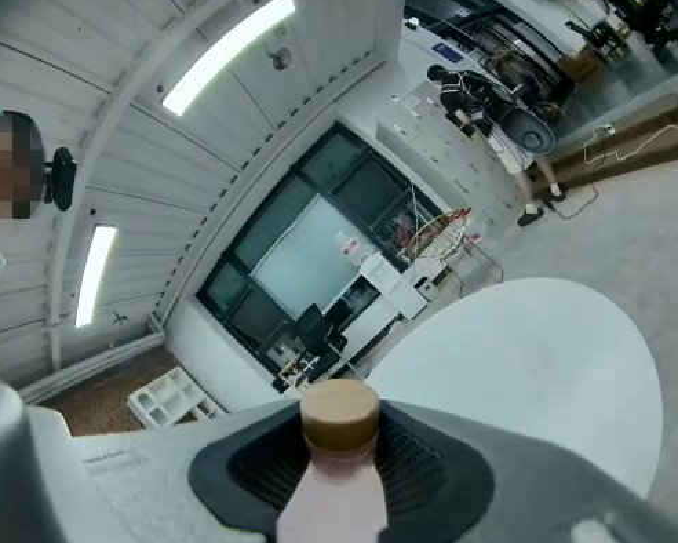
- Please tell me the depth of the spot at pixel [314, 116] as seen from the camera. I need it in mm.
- Estimated at 2466 mm.
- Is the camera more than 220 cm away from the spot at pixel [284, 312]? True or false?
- true
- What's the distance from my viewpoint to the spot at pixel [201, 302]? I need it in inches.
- Maybe 124 in.
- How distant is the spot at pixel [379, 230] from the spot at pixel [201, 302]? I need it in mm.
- ~3068 mm
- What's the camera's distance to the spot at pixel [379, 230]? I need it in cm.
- That's 283 cm.
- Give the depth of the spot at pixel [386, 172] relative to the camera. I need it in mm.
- 2798 mm or so.
